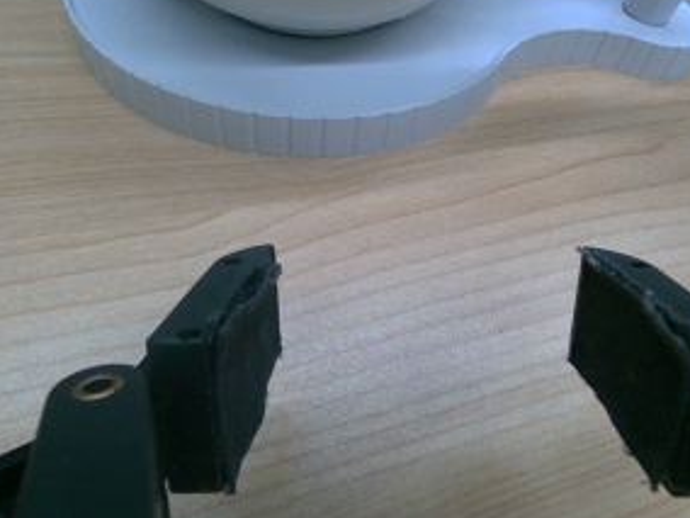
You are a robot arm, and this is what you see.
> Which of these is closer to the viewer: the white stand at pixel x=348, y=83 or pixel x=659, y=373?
pixel x=659, y=373
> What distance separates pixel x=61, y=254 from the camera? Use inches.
5.5
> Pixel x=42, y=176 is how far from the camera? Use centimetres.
15.5
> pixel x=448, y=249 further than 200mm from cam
nope
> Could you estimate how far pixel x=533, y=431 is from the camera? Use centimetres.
12.2
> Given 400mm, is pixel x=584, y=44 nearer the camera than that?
yep
